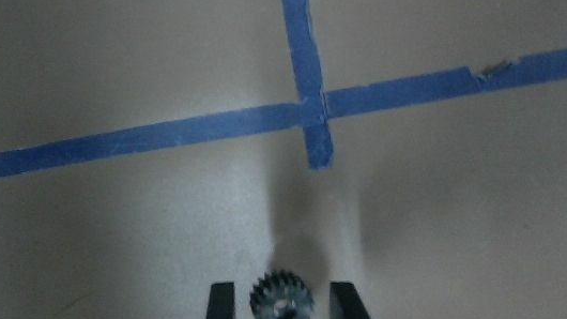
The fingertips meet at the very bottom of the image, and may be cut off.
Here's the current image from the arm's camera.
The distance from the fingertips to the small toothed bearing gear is 0.032 meters.
